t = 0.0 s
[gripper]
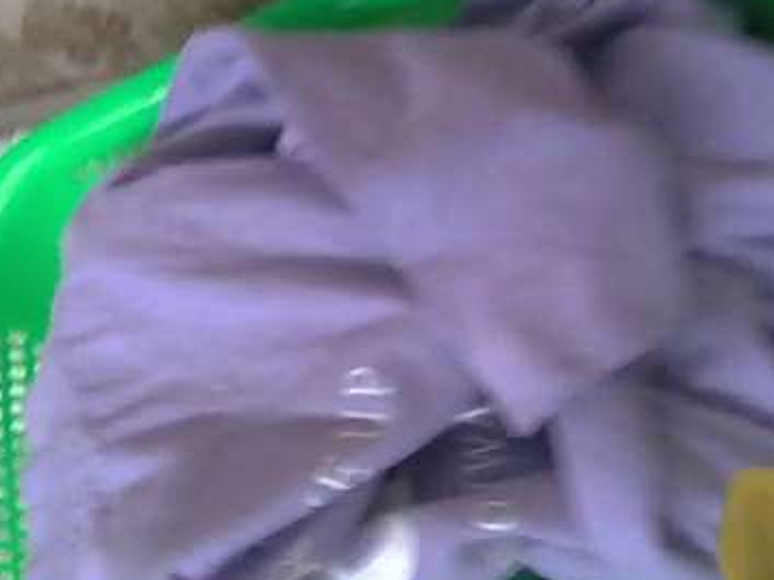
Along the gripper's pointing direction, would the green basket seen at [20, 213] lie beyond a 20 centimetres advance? yes
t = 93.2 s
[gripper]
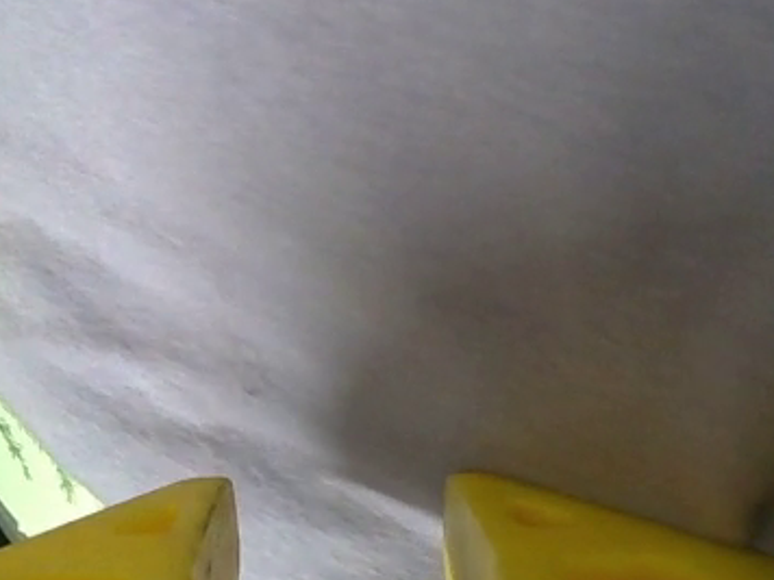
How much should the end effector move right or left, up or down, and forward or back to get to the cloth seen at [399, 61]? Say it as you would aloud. one centimetre right / five centimetres up / two centimetres forward
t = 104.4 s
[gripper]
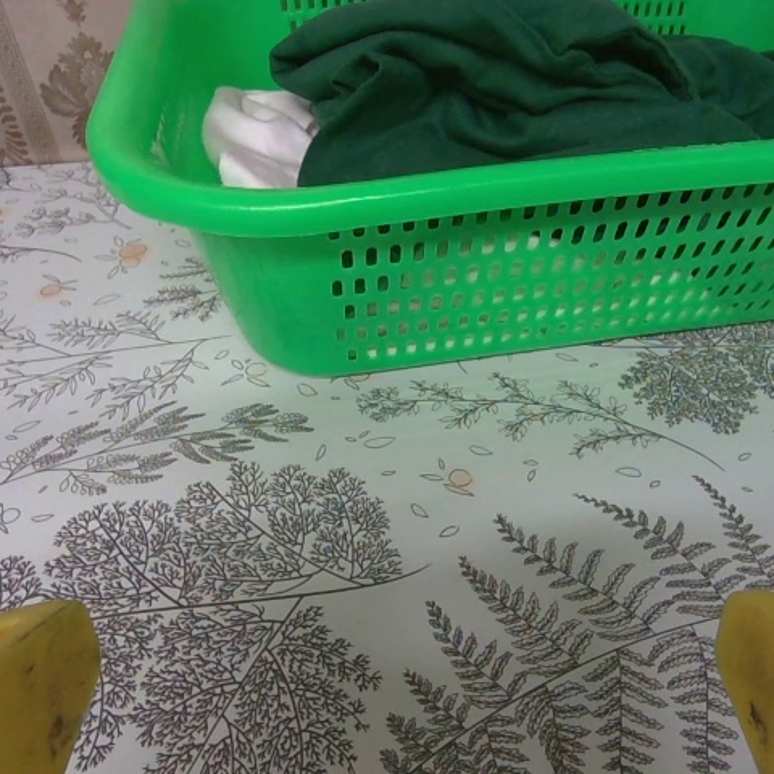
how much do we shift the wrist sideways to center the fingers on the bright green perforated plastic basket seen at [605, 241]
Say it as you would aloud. six centimetres right
